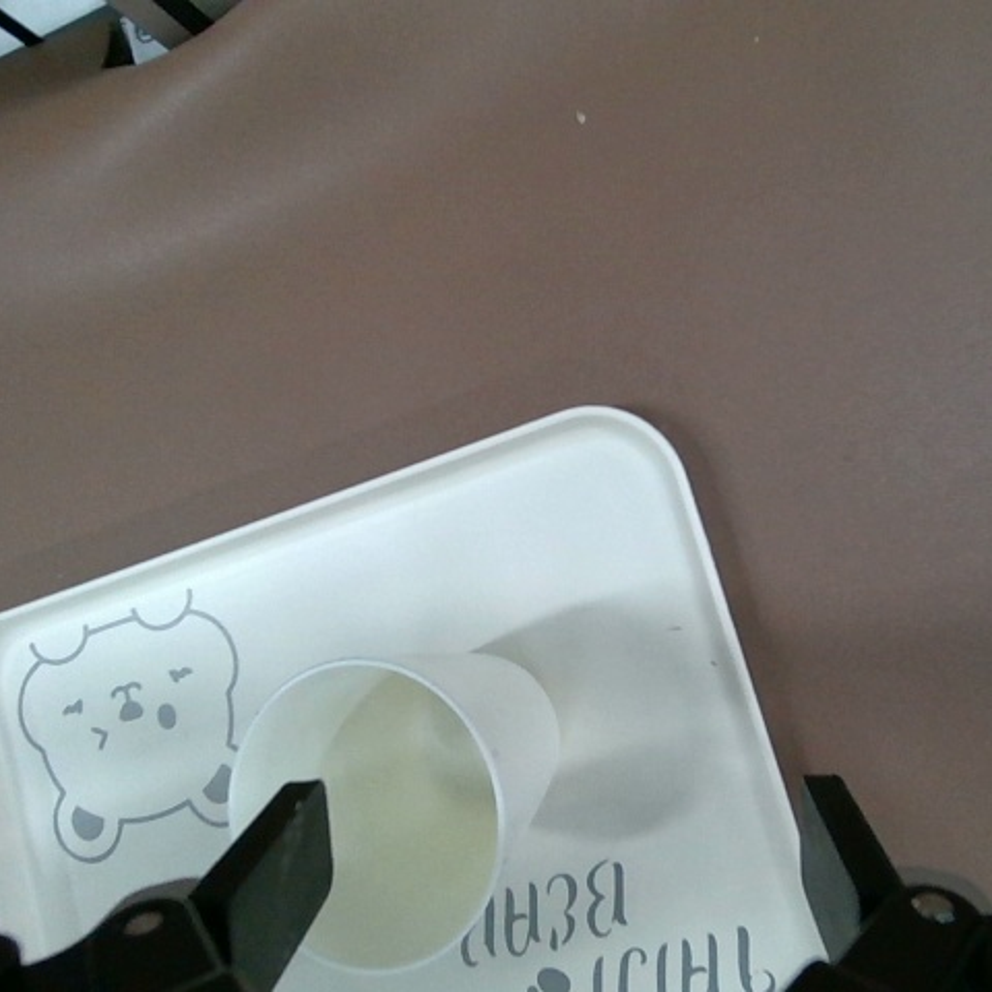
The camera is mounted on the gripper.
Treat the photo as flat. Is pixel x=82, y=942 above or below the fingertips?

Pixel x=82, y=942 appears below the fingertips in the photo.

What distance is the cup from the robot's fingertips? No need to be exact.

It's 12 centimetres.

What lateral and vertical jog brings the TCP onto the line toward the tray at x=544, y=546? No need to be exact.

That's 1 centimetre left and 3 centimetres up.

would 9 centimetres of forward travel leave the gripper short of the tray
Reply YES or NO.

YES

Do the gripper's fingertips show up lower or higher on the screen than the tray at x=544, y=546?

In the picture, the gripper's fingertips appear lower than the tray at x=544, y=546.

